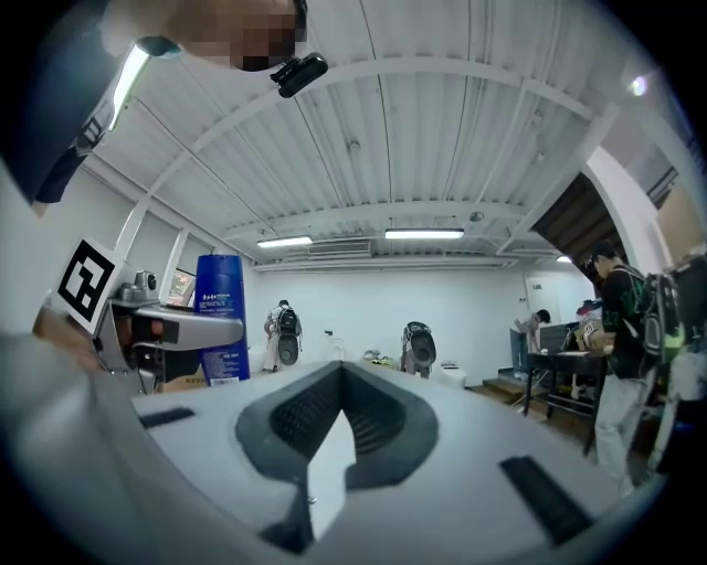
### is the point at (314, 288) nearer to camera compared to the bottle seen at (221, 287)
no

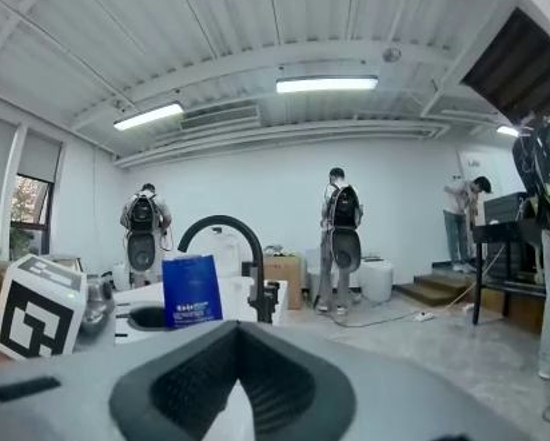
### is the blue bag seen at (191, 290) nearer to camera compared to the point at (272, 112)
yes

